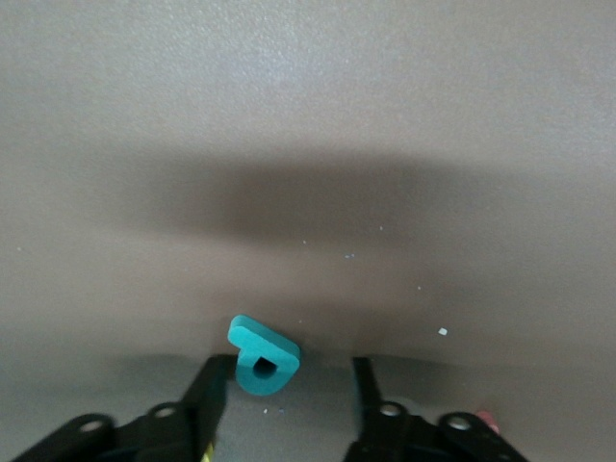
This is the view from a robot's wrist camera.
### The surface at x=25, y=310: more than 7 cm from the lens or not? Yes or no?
yes

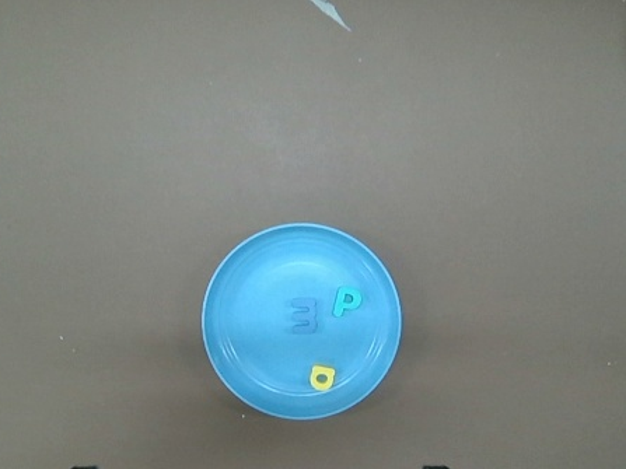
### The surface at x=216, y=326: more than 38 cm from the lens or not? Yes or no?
yes

